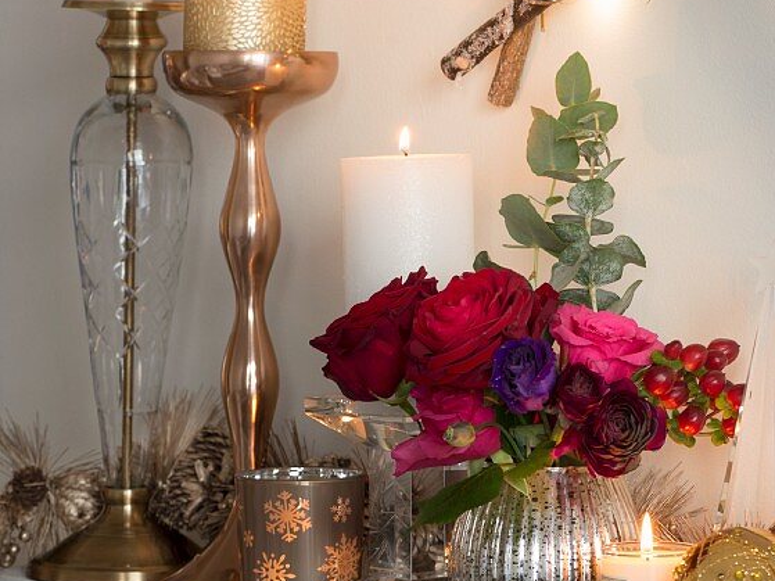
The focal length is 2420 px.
[request] the flower bouquet at (535, 337), width
Measure in feet. Leave out the unit.
[reply] 0.8
[request] Between the brass candlestick at (125, 287) and the ribbed glass vase at (540, 562), which is at greater depth?
[reply] brass candlestick
